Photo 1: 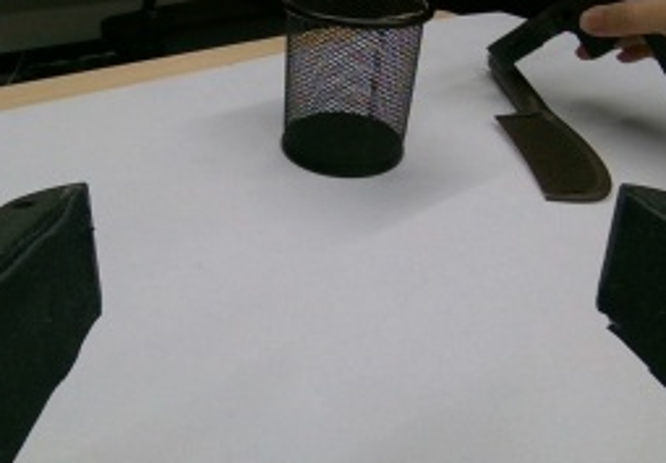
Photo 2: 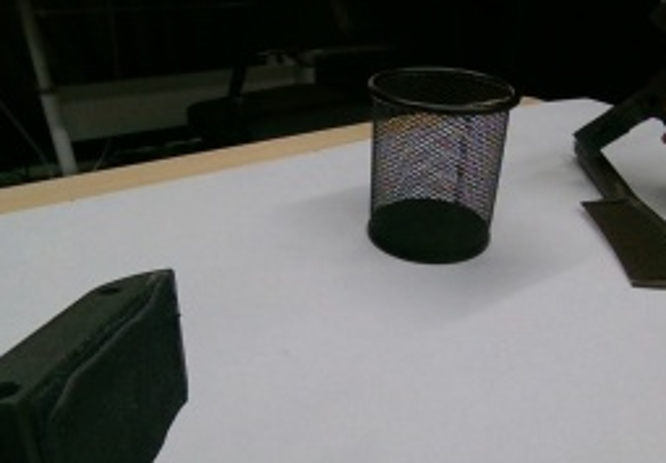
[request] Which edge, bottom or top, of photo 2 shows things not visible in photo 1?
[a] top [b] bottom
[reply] a
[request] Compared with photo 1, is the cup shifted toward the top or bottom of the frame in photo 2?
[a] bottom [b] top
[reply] a
